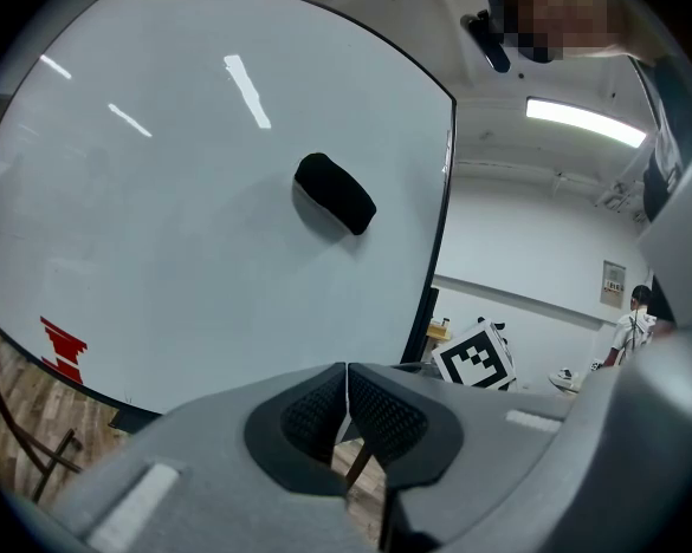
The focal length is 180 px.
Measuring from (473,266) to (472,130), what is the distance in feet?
6.823

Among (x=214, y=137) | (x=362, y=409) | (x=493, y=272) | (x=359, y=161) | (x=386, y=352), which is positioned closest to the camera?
(x=362, y=409)

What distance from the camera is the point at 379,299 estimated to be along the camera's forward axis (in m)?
0.308

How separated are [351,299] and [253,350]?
16.5cm

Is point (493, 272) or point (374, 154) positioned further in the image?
point (493, 272)

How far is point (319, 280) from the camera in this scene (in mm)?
255

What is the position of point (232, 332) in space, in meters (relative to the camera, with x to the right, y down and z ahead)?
(-0.152, 0.075, 0.209)

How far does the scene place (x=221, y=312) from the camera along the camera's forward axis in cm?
20.1

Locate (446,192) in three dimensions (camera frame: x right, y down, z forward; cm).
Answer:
(23.6, -20.0, 36.5)

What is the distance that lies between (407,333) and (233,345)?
1.055 feet

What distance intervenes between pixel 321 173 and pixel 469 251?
3.047 m

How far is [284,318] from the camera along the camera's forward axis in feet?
0.782

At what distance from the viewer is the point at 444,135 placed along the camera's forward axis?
348 millimetres

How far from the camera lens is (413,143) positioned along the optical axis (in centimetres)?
30.3

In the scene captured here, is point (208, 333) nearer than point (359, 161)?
Yes

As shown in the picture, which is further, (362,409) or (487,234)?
(487,234)

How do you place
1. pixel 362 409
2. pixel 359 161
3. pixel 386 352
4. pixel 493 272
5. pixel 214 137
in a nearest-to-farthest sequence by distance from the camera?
pixel 362 409 → pixel 214 137 → pixel 359 161 → pixel 386 352 → pixel 493 272

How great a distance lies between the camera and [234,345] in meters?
0.212

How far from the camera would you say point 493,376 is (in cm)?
12.7

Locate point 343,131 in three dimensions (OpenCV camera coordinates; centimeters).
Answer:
(-0.4, -23.0, 23.7)

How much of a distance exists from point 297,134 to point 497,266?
3.057m

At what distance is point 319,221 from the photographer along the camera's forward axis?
243 mm

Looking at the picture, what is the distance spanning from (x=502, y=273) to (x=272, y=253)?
3.064 metres
